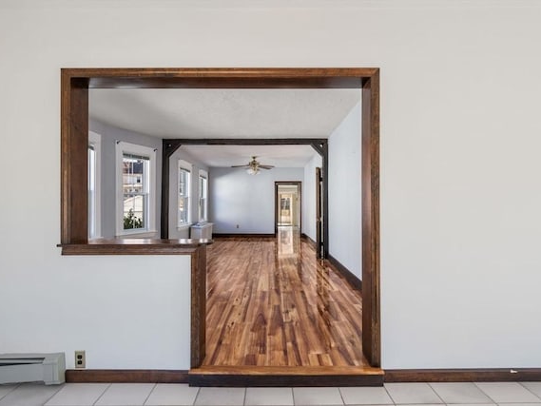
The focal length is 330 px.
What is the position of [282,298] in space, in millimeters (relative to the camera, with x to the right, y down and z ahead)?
(151, 1164, 4015)

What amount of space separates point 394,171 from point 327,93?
1.87 metres

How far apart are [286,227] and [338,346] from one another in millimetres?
13419

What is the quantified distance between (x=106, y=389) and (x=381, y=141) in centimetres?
241

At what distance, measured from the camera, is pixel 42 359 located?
83.2 inches

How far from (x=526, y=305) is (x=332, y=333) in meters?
1.43

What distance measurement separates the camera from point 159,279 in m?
2.18

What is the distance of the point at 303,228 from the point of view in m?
11.1

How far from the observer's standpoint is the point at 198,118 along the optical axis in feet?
15.8

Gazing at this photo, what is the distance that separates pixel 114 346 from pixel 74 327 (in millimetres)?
295

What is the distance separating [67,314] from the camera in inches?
85.2

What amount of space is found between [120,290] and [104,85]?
4.73ft

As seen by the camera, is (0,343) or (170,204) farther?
(170,204)

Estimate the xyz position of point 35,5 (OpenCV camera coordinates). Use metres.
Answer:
(-1.57, -1.32, 2.16)

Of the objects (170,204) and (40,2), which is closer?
(40,2)

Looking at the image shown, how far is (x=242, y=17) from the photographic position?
2198mm

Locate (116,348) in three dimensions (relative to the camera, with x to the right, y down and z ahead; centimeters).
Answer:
(-103, 97, 217)

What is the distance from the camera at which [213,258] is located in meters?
6.95

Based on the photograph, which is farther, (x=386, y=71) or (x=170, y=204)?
(x=170, y=204)

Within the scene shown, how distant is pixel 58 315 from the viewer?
2.16 m

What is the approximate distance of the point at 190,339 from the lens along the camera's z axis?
217 centimetres
